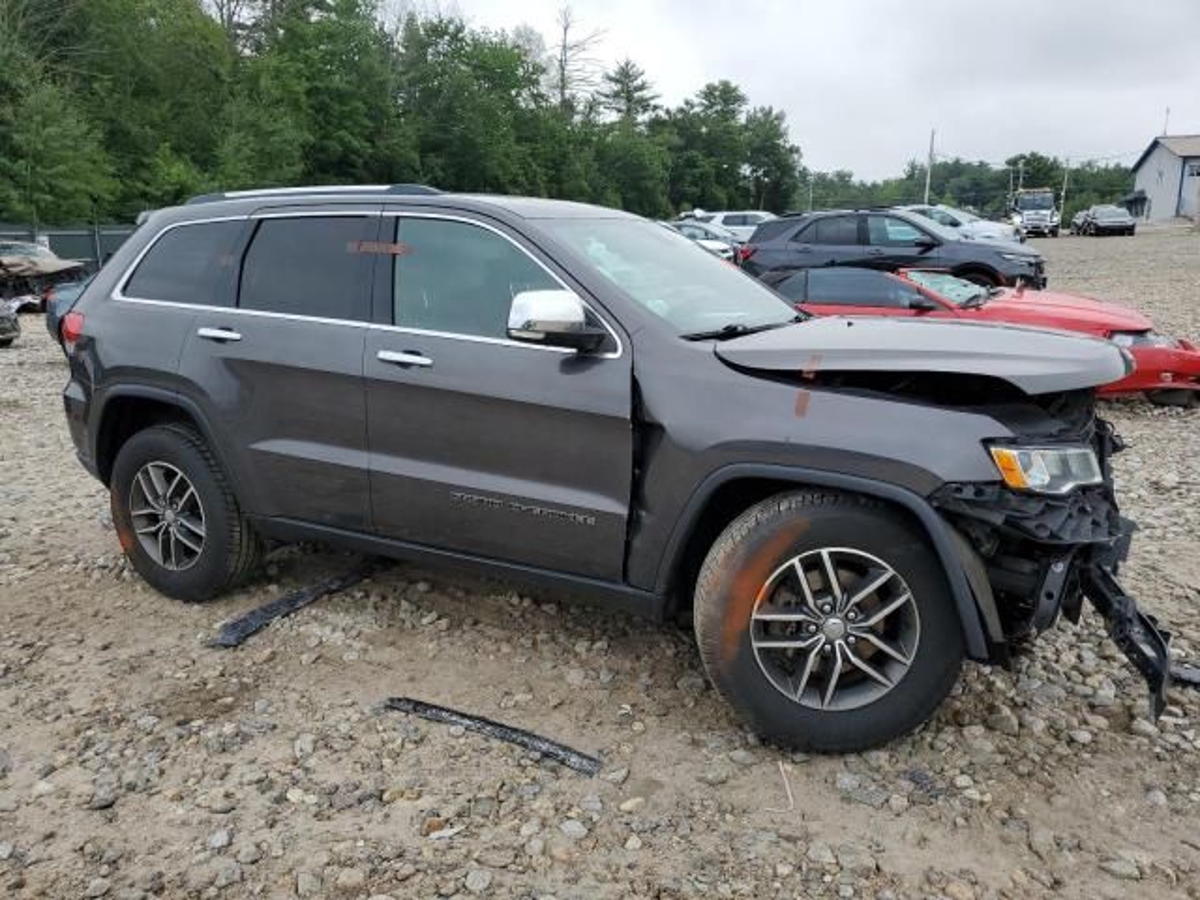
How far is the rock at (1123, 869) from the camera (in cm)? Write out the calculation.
Opposite edges: (1100, 866), (1140, 870)
Real size ≈ 10.6 cm
Size in pixels = √((1140 − 1100)² + (870 − 866)²) = 40 px
Focal length ≈ 990 px
Distance from the camera = focal length × real size ÷ size in pixels = 990 × 10.6 ÷ 40 = 262.4 cm
